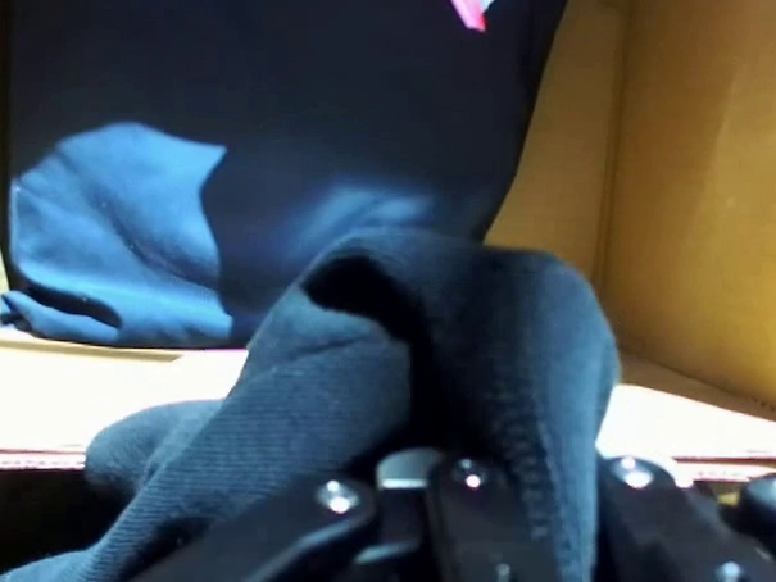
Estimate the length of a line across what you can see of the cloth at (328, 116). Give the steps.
Physical size ≈ 24.4 cm
Endpoints: (10, 112), (529, 120)
Apparent size = sqrt((529 - 10)^2 + (120 - 112)^2) = 519 px
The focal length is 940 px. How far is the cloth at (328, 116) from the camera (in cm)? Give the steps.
Distance from the camera = focal length * physical size / apparent size = 940 * 24.4 / 519 = 44.2 cm
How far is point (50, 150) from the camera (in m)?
0.437
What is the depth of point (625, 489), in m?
0.132
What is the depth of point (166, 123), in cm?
43.0
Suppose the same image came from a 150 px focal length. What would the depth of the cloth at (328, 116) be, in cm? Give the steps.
Distance from the camera = focal length * physical size / apparent size = 150 * 24.4 / 519 = 7.1 cm
